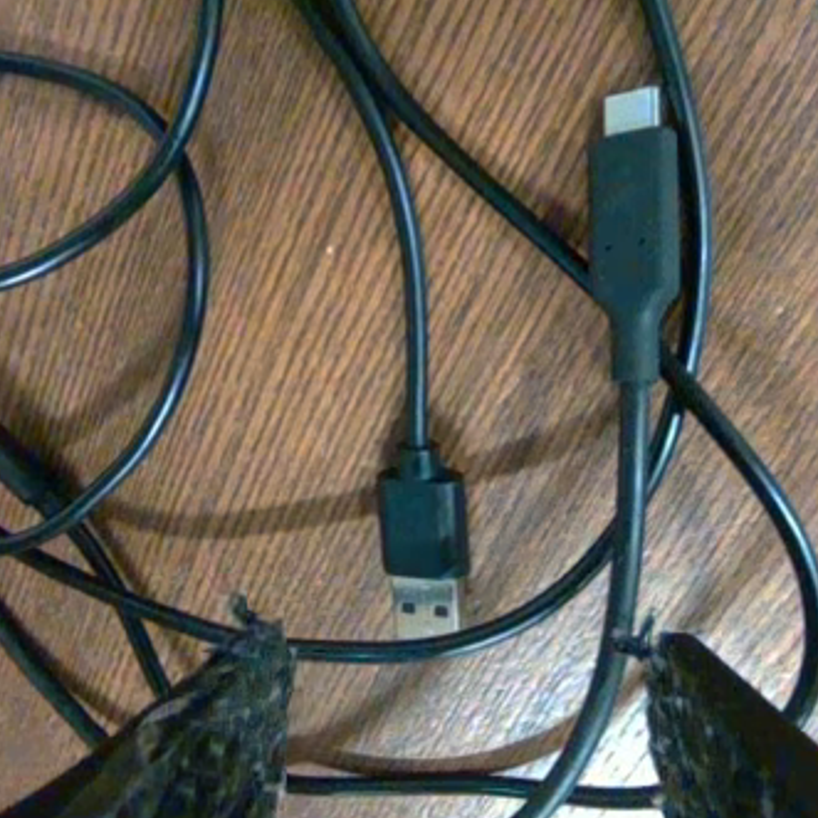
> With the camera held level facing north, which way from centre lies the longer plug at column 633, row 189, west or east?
east
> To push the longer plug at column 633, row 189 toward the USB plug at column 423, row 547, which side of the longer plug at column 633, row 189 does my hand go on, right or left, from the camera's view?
right
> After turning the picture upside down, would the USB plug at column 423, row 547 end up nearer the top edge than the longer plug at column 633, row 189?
yes
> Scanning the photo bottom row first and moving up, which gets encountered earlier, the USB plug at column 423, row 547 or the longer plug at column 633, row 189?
the USB plug
